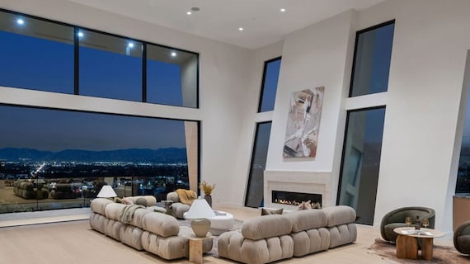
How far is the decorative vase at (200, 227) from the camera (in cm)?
538.7
